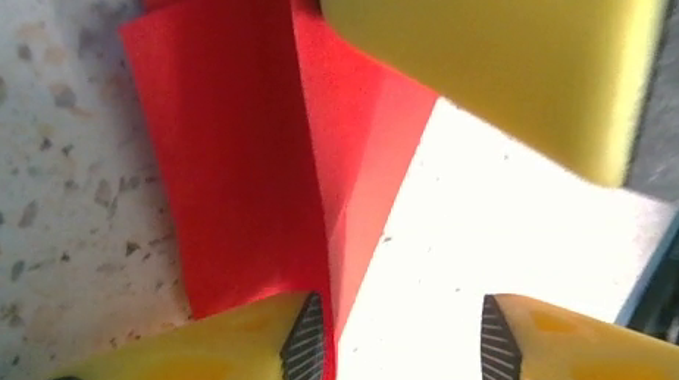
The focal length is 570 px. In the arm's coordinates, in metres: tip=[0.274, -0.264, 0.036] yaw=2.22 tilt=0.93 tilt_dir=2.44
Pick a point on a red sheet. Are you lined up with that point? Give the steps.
Red sheet: pixel (284, 134)
Where the gripper would land, going straight down: (330, 285)
Gap right in the picture ≈ -0.007 m
Gap up in the picture ≈ 0.030 m
Picture right, in the arm's axes = (cos(yaw), sin(yaw)) = (cos(2.22), sin(2.22)) = (-0.605, 0.797)
Picture up, in the arm's axes = (-sin(yaw), cos(yaw)) = (-0.797, -0.605)
Move = gap right × picture right + gap up × picture up = -0.007 × (-0.605, 0.797) + 0.030 × (-0.797, -0.605) = (-0.020, -0.024) m
Goal = tip + move = (0.274, -0.264) + (-0.020, -0.024) = (0.254, -0.288) m
Distance to move = √((-0.020)² + (-0.024)²) = 0.031 m
Lined up (within 0.02 m)? 0.031 ≥ 0.02, so no
